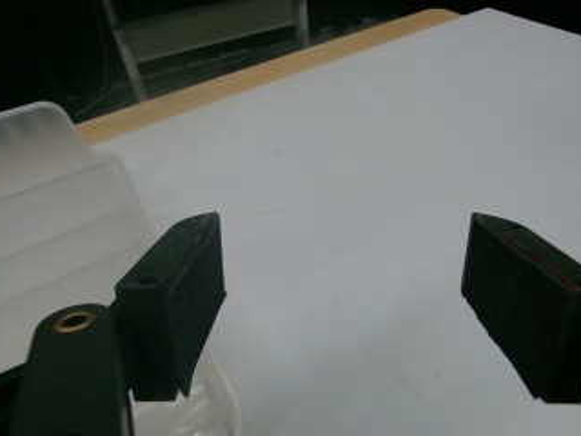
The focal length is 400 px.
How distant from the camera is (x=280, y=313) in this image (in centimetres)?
23.3

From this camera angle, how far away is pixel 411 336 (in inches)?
8.44

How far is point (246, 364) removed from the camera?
0.213m

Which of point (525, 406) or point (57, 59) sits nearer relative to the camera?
point (525, 406)

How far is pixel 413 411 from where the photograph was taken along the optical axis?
7.40 inches

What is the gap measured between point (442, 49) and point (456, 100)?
0.119 m

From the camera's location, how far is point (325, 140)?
0.349 metres

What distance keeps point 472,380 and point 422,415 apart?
3.3 centimetres

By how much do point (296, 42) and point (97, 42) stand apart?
0.780 meters

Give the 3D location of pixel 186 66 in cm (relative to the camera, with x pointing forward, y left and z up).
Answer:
(180.1, 47.0, 68.7)

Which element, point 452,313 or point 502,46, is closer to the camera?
point 452,313

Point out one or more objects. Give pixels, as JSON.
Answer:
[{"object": "container", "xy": [20, 238]}]

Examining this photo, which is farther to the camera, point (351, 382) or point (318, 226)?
point (318, 226)

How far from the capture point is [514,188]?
0.287 meters

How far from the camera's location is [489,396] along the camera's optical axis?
0.188m

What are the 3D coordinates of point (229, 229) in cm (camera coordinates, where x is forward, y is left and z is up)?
(28.3, 4.3, -0.8)

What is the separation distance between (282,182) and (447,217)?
0.416 ft

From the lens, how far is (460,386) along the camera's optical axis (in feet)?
0.634
